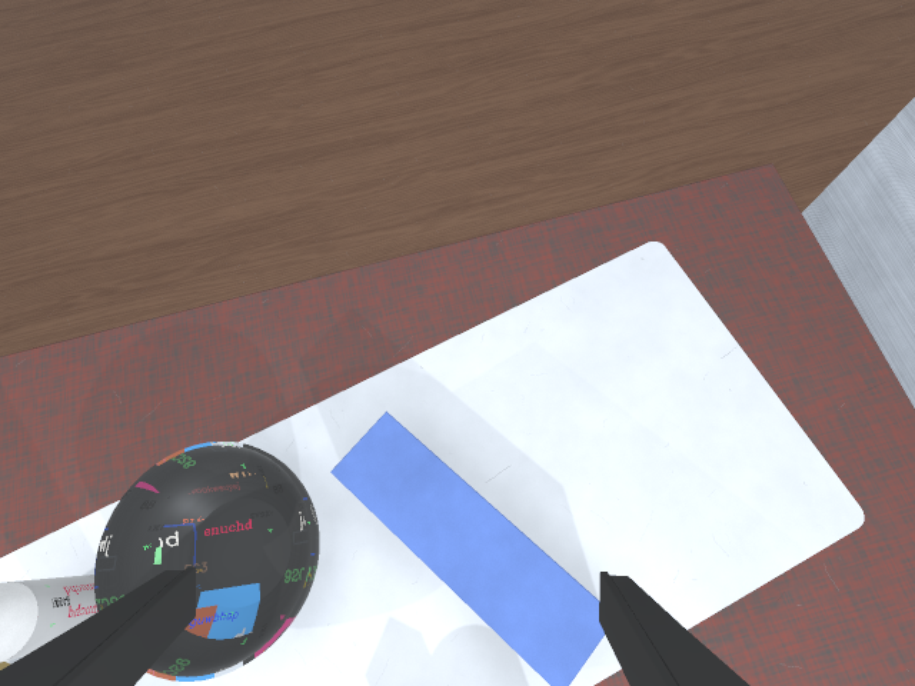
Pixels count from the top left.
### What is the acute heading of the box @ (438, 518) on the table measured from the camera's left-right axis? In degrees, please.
41

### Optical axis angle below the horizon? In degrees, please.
70

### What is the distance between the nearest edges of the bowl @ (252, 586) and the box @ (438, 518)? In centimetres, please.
2.1

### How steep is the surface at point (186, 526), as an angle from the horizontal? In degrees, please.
39

